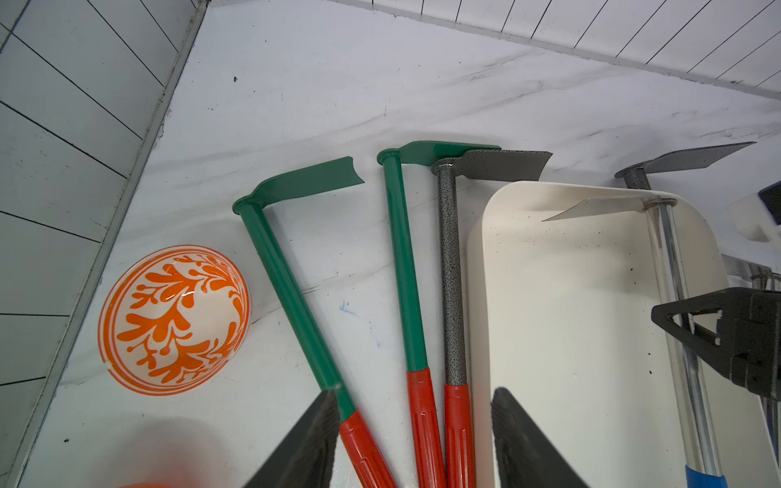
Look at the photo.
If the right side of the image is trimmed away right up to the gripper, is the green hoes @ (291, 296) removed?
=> no
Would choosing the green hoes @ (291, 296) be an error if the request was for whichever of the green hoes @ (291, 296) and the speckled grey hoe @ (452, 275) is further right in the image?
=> yes
